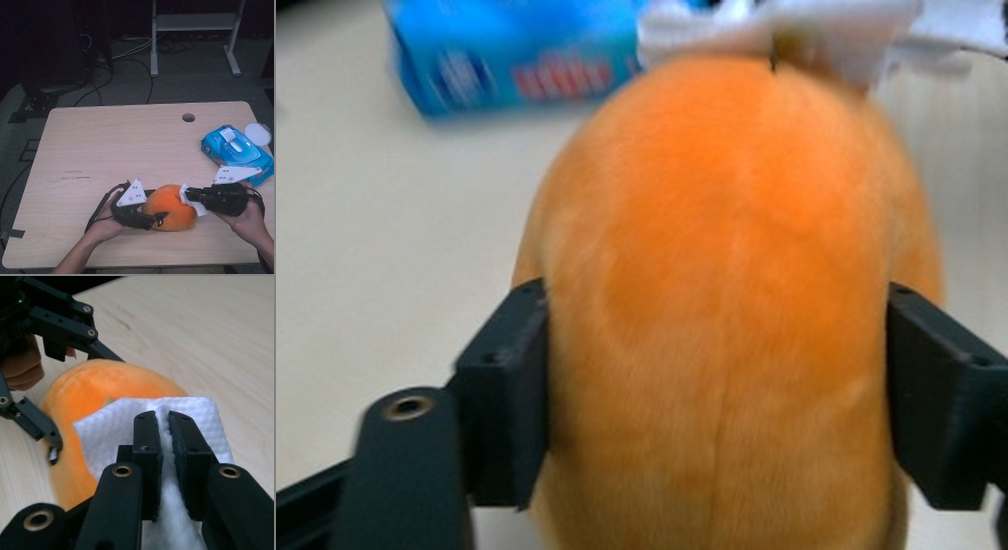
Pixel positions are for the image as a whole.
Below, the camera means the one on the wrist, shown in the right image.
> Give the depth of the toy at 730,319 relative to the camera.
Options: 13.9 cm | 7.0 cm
7.0 cm
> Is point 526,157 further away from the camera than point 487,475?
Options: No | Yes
Yes
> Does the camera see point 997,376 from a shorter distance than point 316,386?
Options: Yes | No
Yes
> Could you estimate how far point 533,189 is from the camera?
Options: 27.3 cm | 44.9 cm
27.3 cm
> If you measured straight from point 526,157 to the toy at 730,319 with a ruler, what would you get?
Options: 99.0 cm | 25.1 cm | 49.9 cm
25.1 cm
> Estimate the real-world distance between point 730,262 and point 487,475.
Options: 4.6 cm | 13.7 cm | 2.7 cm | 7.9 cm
4.6 cm
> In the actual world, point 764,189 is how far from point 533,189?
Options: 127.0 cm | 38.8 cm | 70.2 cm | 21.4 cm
21.4 cm
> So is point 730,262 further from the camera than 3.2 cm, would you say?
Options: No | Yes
Yes
